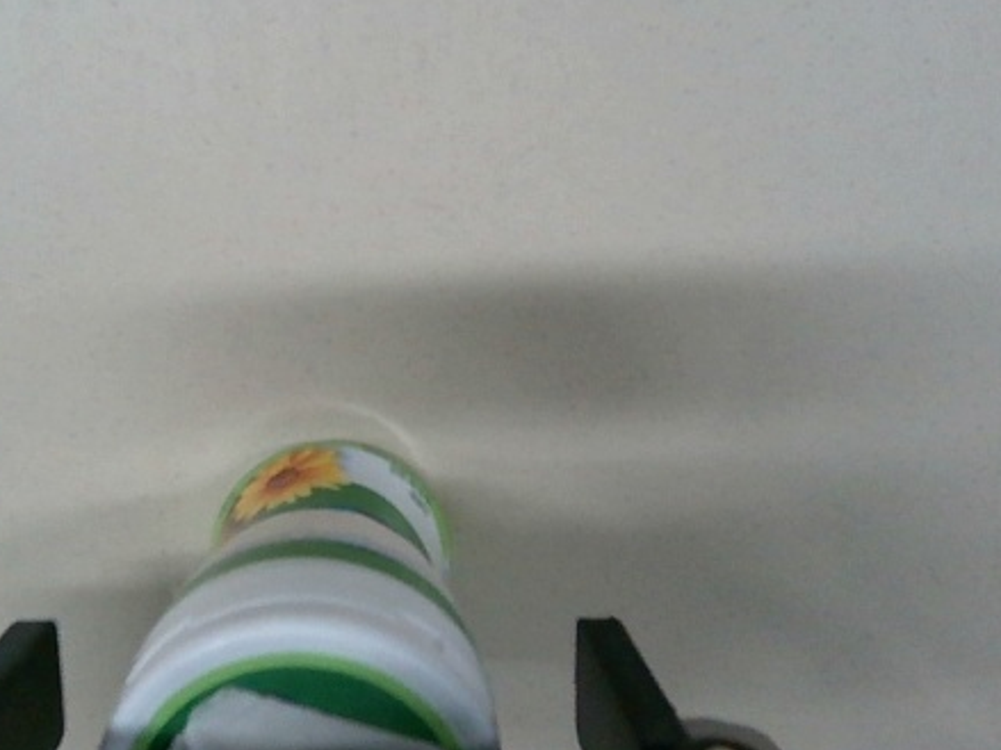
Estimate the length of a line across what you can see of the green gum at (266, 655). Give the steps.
Real size ≈ 4.5 cm
Opposite edges: (137, 655), (475, 655)
Size in the image = 475 - 137 = 338 px
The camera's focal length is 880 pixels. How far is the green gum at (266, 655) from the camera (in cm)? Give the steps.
Distance = focal length * real size / size in the image = 880 * 4.5 / 338 = 11.7 cm
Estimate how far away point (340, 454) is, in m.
0.185
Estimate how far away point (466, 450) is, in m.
0.193
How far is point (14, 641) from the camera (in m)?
0.128
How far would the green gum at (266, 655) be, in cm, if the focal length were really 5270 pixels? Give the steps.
Distance = focal length * real size / size in the image = 5270 * 4.5 / 338 = 70.2 cm
